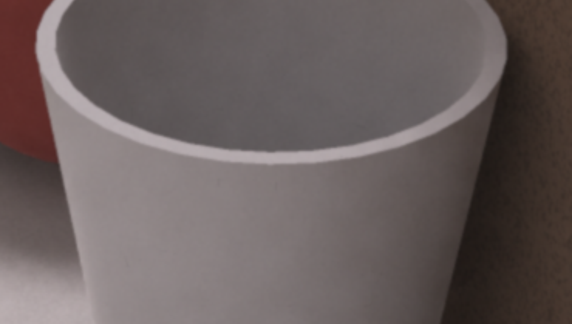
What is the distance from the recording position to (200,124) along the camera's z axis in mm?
328

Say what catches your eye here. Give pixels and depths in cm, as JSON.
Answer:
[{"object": "cup", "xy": [268, 256], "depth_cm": 26.7}]

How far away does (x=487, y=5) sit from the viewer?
295mm

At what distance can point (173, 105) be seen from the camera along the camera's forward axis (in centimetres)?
32.3

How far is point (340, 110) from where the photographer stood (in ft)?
1.071

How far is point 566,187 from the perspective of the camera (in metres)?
0.277

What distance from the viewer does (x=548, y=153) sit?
0.924 ft

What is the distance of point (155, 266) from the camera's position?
275 mm

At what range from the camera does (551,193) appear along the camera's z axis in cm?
28.3
